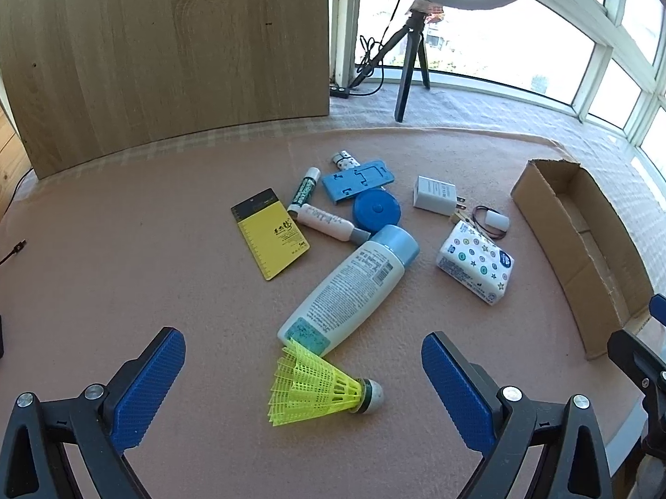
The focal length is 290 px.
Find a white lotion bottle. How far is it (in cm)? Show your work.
Pixel: (344, 287)
Endpoints: (330, 273), (371, 314)
Apparent size = sqrt((371 - 330)**2 + (314 - 273)**2) = 58 px
True size ~ 4.7 cm
Distance = focal length * true size / apparent size = 290 * 4.7 / 58 = 23.5 cm
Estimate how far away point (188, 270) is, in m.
0.26
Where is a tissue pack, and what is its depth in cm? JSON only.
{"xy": [475, 261], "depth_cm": 23.5}
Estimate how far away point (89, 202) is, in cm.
32.2
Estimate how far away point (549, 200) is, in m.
0.25
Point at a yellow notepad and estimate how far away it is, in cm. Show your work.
Pixel: (269, 233)
Endpoints: (247, 245), (293, 220)
Apparent size = sqrt((293 - 247)**2 + (245 - 220)**2) = 52 px
True size ~ 5.1 cm
Distance = focal length * true size / apparent size = 290 * 5.1 / 52 = 28.4 cm
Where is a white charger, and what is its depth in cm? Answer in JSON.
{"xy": [433, 195], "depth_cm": 28.9}
